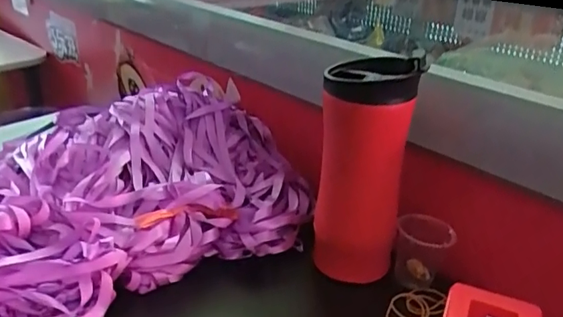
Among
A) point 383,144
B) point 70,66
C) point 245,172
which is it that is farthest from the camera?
point 70,66

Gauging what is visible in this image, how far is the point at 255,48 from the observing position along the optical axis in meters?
0.83

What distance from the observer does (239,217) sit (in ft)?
1.64

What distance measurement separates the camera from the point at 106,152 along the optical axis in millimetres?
551

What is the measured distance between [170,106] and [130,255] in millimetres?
236

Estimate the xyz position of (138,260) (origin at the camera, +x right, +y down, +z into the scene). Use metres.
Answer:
(-0.122, 0.087, 0.443)

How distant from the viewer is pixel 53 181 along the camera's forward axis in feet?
1.75

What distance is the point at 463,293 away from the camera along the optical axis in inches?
13.94

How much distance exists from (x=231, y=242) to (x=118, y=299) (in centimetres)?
11.0

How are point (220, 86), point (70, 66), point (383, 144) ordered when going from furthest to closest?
point (70, 66), point (220, 86), point (383, 144)

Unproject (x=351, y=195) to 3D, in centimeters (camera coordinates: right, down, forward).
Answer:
(5.5, 2.9, 40.9)

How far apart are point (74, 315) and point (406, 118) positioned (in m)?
0.30

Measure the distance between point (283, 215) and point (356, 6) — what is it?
110.5 cm

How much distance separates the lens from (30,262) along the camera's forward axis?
1.415 feet

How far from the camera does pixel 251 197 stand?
518mm

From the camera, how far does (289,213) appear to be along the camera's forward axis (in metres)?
0.50

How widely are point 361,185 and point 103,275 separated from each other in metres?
0.22

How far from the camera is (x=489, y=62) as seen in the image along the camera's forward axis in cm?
81.4

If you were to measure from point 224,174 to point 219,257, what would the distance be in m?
0.09

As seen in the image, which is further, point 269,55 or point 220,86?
point 269,55

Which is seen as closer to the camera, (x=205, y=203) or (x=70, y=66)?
(x=205, y=203)

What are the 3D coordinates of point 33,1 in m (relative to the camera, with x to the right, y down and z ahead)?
(-0.692, -0.438, 1.454)

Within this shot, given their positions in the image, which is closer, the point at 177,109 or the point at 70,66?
the point at 177,109
